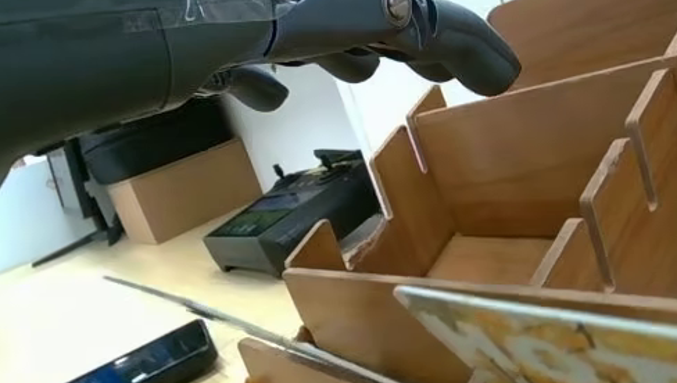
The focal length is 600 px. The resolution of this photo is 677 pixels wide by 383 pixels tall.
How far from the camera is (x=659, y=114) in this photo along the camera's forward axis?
0.456 ft

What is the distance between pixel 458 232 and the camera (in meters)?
0.230

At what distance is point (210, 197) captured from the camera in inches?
42.34

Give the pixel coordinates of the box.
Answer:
(652,175)

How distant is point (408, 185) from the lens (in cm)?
22.4

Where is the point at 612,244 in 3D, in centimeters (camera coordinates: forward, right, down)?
(12.7, 5.9, 1.2)

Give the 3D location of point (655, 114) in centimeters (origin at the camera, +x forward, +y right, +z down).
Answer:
(13.8, 7.4, -1.8)

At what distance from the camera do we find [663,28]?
0.187 metres

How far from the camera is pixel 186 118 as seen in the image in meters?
1.073

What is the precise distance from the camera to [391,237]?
0.714 ft

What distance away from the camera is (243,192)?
3.616 feet
